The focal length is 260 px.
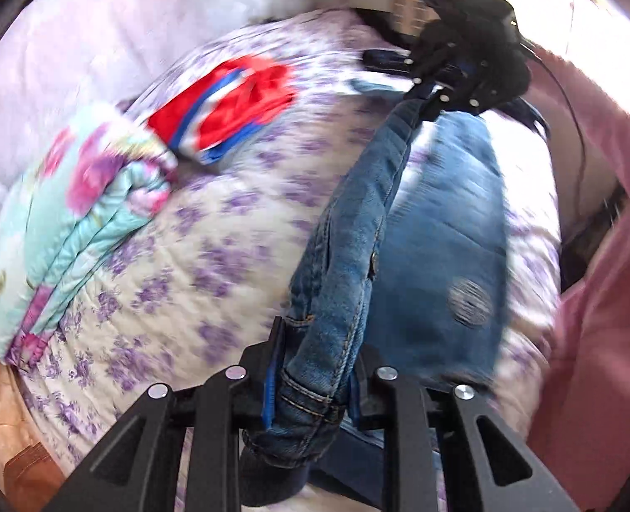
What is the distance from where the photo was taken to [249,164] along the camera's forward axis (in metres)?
0.370

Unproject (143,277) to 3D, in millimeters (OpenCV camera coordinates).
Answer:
(-210, 25, 262)

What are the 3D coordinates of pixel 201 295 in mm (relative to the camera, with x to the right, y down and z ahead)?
(-122, 42, 253)

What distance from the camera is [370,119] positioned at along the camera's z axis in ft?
1.377

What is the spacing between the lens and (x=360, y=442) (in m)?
0.171

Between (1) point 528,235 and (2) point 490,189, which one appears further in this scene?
(2) point 490,189

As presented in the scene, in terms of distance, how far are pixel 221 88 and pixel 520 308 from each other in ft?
1.772

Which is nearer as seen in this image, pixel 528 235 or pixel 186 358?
pixel 186 358

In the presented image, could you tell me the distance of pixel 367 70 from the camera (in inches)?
22.66

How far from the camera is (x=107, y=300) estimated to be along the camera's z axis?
0.244 meters

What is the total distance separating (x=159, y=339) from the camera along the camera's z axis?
0.226m

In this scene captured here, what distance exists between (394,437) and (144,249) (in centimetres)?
34.2

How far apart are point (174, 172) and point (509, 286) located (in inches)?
19.40

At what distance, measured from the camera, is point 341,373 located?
3.46 inches

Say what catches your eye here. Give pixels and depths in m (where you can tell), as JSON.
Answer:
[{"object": "folded floral quilt", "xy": [75, 221]}, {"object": "purple-flowered bedspread", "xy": [213, 255], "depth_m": 0.274}]

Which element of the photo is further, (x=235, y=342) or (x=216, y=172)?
(x=216, y=172)

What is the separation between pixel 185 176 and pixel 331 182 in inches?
8.73

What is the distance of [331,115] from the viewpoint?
43.2 cm
